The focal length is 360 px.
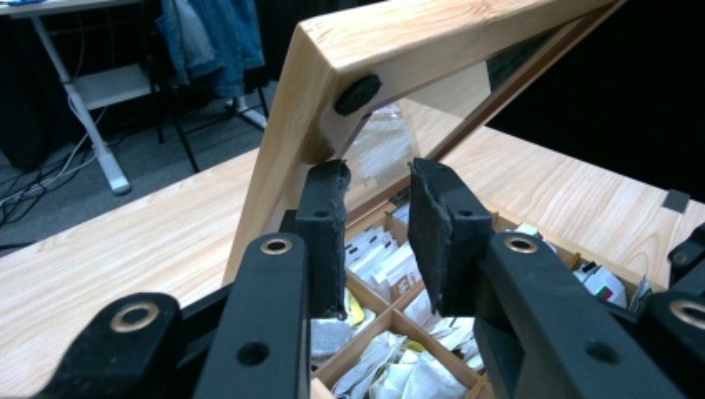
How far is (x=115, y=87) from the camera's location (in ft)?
5.62

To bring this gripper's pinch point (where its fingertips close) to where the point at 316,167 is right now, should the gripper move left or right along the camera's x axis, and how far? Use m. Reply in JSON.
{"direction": "left", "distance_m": 0.021}

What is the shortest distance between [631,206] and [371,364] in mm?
409

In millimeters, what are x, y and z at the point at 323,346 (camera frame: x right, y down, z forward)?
(-19, 95, 233)

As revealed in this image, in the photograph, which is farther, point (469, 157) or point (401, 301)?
point (469, 157)

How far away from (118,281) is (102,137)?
6.209 feet

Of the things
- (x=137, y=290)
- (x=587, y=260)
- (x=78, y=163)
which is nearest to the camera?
(x=587, y=260)

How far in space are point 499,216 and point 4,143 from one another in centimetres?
209.9

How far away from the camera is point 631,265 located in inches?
14.43

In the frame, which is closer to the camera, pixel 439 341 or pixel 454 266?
pixel 454 266

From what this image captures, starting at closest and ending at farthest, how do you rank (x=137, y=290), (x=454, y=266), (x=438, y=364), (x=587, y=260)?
(x=454, y=266)
(x=438, y=364)
(x=587, y=260)
(x=137, y=290)

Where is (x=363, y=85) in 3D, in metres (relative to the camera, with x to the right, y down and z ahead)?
(0.003, -0.027, 0.086)

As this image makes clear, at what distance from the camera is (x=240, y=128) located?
198.1 centimetres

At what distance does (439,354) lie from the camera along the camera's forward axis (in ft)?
0.72

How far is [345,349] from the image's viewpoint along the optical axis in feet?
0.72

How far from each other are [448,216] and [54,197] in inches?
76.27

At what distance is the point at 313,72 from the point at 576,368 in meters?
0.07

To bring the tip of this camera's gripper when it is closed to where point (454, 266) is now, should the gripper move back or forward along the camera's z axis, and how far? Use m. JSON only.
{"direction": "back", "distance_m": 0.028}

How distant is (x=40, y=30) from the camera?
1.42 meters

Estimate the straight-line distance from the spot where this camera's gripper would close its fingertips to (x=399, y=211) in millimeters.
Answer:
212

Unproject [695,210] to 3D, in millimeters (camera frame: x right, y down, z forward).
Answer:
(416, 13, 435)

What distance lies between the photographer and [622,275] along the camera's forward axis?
26.2 cm

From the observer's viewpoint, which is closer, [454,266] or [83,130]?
[454,266]

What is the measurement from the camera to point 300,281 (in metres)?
0.06

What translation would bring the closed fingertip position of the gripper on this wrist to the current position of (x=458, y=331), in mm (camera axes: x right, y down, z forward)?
(61, 86, 129)

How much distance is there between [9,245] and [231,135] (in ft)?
3.28

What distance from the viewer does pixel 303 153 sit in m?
0.10
